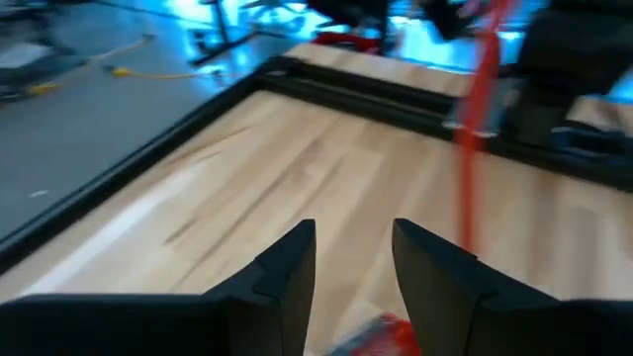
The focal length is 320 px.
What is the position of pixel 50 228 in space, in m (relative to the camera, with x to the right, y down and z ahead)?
(-0.253, 0.045, 0.298)

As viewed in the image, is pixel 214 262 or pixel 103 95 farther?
pixel 103 95

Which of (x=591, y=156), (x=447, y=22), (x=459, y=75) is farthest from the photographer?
(x=459, y=75)

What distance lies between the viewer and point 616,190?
30.9 centimetres

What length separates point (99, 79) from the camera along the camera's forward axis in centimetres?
247.5

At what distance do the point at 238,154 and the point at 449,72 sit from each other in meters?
0.350

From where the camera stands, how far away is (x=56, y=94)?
2.330 metres

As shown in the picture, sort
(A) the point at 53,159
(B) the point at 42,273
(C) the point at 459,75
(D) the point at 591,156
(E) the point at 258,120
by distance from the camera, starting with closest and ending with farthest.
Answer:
(B) the point at 42,273 < (D) the point at 591,156 < (E) the point at 258,120 < (C) the point at 459,75 < (A) the point at 53,159

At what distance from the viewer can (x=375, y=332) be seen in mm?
220

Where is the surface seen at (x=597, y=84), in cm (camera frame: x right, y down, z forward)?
(23.1, -8.0, 26.2)

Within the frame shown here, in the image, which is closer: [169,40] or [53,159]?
[53,159]

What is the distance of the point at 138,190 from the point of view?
343mm

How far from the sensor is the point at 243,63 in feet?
8.321

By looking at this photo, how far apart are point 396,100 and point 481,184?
0.163 m

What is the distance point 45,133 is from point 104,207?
2.226 metres

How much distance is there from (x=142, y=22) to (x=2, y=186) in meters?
2.462

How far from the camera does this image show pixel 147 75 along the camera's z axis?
2.474 meters

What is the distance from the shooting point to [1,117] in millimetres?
2129

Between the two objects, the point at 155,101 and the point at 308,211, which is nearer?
the point at 308,211

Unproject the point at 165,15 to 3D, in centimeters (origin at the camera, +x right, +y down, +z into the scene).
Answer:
(-169.1, -182.5, 348.7)

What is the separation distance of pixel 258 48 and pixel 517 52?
2.751 m

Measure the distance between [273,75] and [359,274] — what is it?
0.337 metres

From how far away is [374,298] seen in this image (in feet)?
0.802
